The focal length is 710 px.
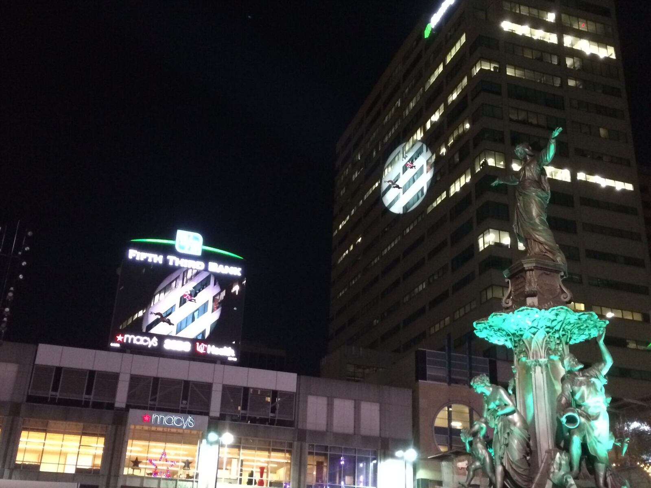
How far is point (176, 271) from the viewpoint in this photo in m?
62.4

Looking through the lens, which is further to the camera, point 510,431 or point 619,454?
point 619,454

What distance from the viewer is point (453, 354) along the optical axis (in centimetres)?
6388

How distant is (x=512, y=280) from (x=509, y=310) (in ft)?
4.33

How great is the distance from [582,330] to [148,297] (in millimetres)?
44210

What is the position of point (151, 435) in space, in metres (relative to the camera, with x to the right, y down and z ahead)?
(-13.27, 14.64, 54.09)

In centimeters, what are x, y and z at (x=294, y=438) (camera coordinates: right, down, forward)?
(-249, 1572, 5738)

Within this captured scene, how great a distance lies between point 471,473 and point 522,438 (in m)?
2.04

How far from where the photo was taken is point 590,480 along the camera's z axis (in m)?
19.3

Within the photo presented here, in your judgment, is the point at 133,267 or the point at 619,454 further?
the point at 133,267

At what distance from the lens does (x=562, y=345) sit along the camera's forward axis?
22.3m

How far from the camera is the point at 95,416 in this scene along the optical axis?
5312 centimetres

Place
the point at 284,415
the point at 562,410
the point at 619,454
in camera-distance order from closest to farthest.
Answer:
the point at 562,410, the point at 619,454, the point at 284,415

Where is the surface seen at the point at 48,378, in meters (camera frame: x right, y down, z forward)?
(-20.96, 10.20, 53.59)

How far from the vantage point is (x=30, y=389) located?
5303cm

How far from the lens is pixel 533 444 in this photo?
21.0 meters

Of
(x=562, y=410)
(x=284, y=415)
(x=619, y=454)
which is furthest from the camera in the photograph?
(x=284, y=415)

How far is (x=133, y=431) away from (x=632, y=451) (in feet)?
117

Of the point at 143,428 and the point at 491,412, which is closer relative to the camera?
the point at 491,412

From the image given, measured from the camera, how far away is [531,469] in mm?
20438

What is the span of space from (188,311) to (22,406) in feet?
48.7

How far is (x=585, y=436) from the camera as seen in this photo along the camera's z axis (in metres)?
19.6

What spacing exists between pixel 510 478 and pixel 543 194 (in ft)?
31.2
